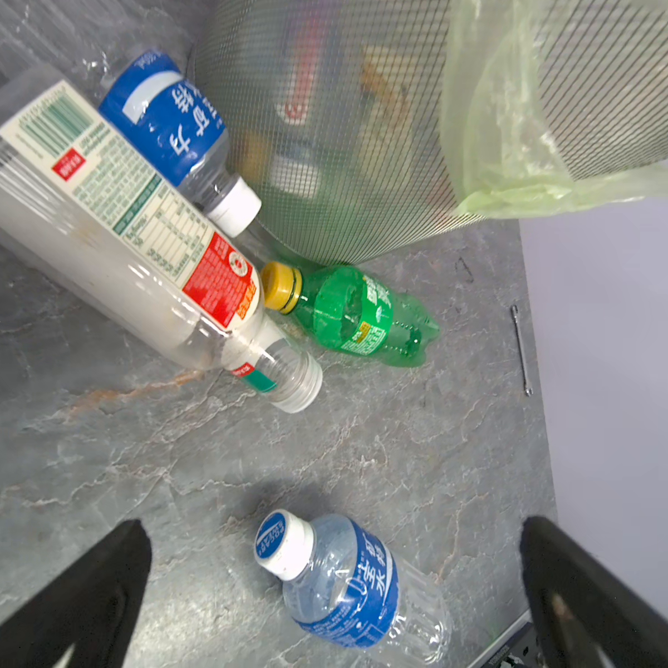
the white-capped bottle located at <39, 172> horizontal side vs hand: left
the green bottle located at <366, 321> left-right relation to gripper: right
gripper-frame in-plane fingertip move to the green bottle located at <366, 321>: 30 mm to the right, then 29 mm down
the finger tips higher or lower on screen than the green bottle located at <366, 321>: lower
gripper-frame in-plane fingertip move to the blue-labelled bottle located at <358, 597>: 20 mm to the right, then 138 mm down
